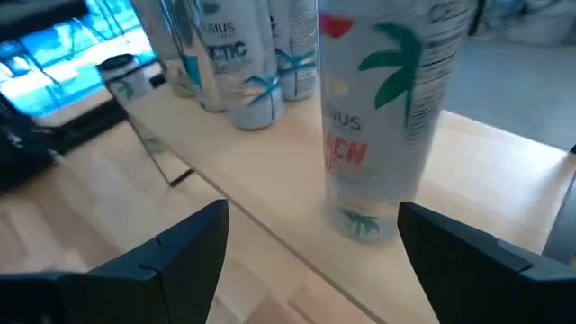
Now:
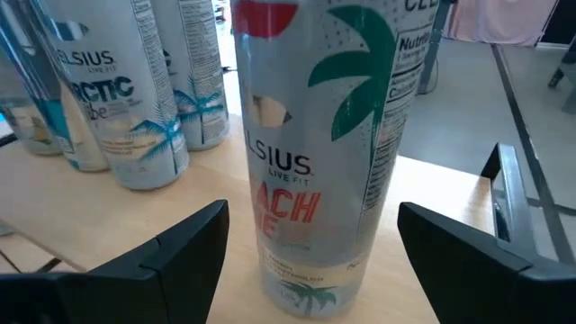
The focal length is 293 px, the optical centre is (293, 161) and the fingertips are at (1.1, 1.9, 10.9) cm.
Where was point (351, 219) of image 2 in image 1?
[392, 167]
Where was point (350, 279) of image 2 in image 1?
[390, 214]
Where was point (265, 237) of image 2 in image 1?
[329, 173]
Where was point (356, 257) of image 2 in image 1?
[396, 198]
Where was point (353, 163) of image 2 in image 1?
[392, 126]
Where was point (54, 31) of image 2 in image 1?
[198, 7]
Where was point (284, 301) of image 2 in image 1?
[340, 222]
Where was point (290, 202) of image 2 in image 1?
[346, 148]
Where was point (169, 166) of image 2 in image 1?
[268, 112]
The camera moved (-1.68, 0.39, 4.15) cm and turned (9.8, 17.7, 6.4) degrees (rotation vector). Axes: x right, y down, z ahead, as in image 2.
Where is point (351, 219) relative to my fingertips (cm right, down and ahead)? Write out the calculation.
In image 1: (392, 167)
Lens distortion: small
Without the rotation = (392, 167) rotated by (-9.8, -17.7, -6.4) degrees = (301, 211)
Shift in x = 301 - 351 = -50 px
Pixels from centre = 301 - 293 = 8 px
Depth = (focal length × move right - pixels from centre × move ahead) / shift = (293 × (-1.68) - 8 × 4.15) / (-50) = (-492.24 - 33.2) / (-50) = -525.44 / (-50) = 10.5 cm
Right of the camera = (x - centre x) × depth / focal length = (351 - 293) × 10.5 / 293 = 2.1 cm
Down from the camera = (y - centre y) × depth / focal length = (219 - 161) × 10.5 / 293 = 2.1 cm
Offset = (right, down, depth) - fingertips = (2.1, 2.1, 10.5) - (1.1, 1.9, 10.9) = (1.0, 0.2, -0.4) cm
If I closed now, would that point be between the fingertips? yes
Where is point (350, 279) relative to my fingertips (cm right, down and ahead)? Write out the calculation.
In image 1: (390, 214)
Lens distortion: small
Without the rotation = (390, 214) rotated by (-9.8, -17.7, -6.4) degrees = (306, 257)
Shift in x = 306 - 350 = -44 px
Pixels from centre = 306 - 293 = 13 px
Depth = (focal length × move right - pixels from centre × move ahead) / shift = (293 × (-1.68) - 13 × 4.15) / (-44) = (-492.24 - 53.95) / (-44) = -546.19 / (-44) = 12.4 cm
Right of the camera = (x - centre x) × depth / focal length = (350 - 293) × 12.4 / 293 = 2.4 cm
Down from the camera = (y - centre y) × depth / focal length = (279 - 161) × 12.4 / 293 = 5.0 cm
Offset = (right, down, depth) - fingertips = (2.4, 5.0, 12.4) - (1.1, 1.9, 10.9) = (1.3, 3.1, 1.5) cm
If I closed now, would that point be between the fingertips? no
